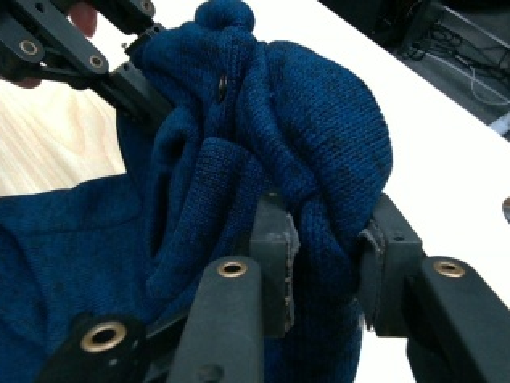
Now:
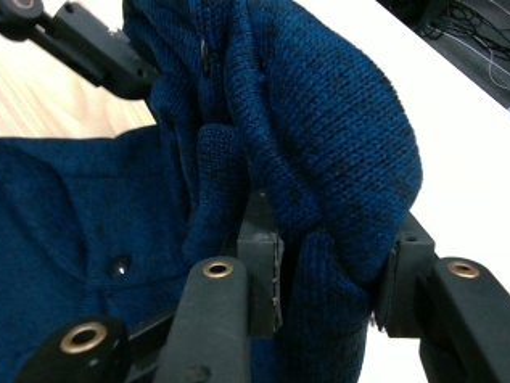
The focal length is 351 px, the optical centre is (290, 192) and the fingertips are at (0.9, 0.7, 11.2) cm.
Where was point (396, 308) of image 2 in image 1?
[384, 307]
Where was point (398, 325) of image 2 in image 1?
[386, 324]
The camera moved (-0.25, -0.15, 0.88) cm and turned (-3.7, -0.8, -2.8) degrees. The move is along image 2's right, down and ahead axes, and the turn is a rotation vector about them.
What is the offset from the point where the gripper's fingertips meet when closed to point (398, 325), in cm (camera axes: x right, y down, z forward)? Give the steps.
In image 1: (386, 324)
Lens distortion: small
Without the rotation = (386, 324) rotated by (3.7, 0.8, 2.8) degrees = (383, 304)
Disparity in y = 304 - 325 = -21 px
Pixels from centre = 304 - 192 = 112 px
Depth = (focal length × move down - pixels from centre × move ahead) / disparity = (351 × (-0.15) - 112 × 0.88) / (-21) = (-52.65 - 98.56) / (-21) = -151.21 / (-21) = 7.2 cm
Right of the camera = (x - centre x) × depth / focal length = (398 - 290) × 7.2 / 351 = 2.2 cm
Down from the camera = (y - centre y) × depth / focal length = (325 - 192) × 7.2 / 351 = 2.7 cm
From the fingertips = (right, down, depth) - fingertips = (2.2, 2.7, 7.2) - (0.9, 0.7, 11.2) = (1.3, 2.0, -4.0) cm
Would closing now pinch that exact spot? maybe
